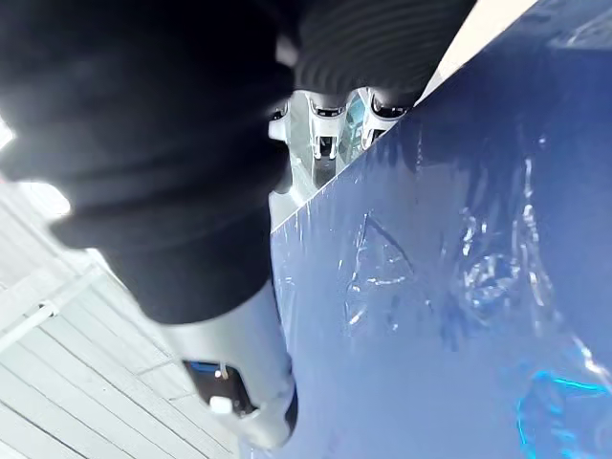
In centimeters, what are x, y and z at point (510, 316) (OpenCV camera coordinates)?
(8.2, 2.9, 11.1)

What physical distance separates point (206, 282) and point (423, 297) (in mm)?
113

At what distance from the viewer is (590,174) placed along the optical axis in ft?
0.273

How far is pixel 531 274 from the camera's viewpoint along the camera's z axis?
0.104 meters

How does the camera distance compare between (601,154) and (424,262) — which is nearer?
(601,154)

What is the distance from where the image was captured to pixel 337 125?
0.579ft

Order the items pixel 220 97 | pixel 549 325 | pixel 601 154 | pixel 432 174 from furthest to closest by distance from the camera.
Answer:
pixel 432 174
pixel 549 325
pixel 601 154
pixel 220 97

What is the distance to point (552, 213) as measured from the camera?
0.312ft

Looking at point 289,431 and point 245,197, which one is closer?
point 245,197

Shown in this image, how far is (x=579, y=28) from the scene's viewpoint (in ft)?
0.244

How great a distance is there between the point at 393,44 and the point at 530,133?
0.056m

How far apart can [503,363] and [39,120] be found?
153 mm

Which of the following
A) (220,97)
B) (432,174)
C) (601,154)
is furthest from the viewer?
(432,174)

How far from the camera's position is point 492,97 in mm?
103

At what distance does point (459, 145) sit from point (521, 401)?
100 millimetres

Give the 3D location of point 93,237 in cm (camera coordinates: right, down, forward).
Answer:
(-4.0, -0.1, 5.7)

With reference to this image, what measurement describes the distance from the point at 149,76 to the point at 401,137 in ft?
0.394

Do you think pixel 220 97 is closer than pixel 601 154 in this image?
Yes

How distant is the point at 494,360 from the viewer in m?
0.115

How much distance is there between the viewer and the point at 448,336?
0.131 metres

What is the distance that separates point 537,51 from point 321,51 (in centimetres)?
6.6

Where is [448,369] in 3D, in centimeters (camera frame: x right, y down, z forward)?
(6.8, 5.8, 13.1)

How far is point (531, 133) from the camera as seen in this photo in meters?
0.096
